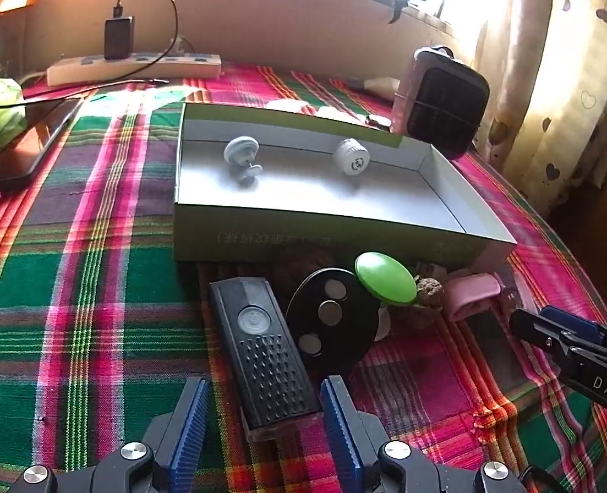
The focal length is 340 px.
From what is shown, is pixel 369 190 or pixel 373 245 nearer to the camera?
pixel 373 245

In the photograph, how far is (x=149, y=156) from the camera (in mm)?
234

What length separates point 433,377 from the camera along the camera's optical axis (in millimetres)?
156

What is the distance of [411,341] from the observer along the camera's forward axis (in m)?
0.17

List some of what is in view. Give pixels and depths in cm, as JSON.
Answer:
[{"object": "power strip", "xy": [134, 67], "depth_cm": 37.8}, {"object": "black remote", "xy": [264, 349], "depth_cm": 11.7}, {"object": "grey knob", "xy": [241, 159], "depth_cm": 23.5}, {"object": "white cap", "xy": [351, 157], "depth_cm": 27.1}]

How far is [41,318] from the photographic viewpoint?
0.12 meters

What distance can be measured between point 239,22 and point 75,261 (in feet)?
1.76

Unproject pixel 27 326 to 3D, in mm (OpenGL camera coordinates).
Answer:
(-124, -31, -113)

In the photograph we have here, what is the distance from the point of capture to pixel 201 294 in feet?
0.51

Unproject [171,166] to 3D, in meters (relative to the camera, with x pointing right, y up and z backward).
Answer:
(-0.094, 0.061, -0.231)

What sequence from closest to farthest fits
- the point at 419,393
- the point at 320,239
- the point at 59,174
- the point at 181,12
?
1. the point at 419,393
2. the point at 320,239
3. the point at 59,174
4. the point at 181,12

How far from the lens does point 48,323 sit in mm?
118

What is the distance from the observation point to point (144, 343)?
12.8cm

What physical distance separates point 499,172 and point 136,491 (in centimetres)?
69.1

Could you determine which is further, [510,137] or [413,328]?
[510,137]

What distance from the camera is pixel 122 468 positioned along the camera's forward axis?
57 millimetres

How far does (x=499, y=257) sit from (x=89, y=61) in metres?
0.54

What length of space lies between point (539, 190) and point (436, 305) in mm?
928
